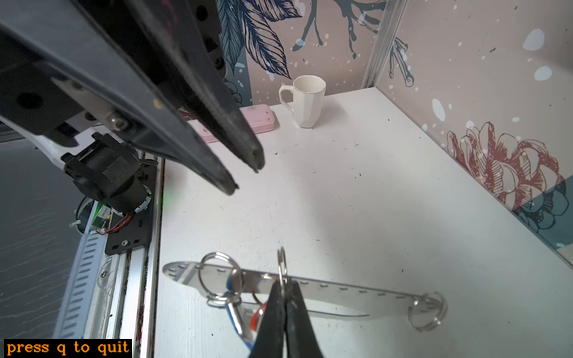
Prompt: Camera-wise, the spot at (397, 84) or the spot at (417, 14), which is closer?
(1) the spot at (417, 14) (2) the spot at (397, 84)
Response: (1)

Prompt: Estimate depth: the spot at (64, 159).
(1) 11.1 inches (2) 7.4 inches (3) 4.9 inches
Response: (1)

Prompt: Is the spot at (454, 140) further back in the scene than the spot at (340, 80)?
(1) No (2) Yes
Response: (1)

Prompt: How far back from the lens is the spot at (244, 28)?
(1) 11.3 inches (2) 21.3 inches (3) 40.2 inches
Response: (2)

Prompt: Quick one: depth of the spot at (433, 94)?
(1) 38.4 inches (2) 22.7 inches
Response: (2)

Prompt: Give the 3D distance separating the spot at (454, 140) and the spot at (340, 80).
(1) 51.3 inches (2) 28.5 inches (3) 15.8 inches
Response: (3)

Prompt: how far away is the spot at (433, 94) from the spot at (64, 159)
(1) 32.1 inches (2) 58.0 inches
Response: (1)

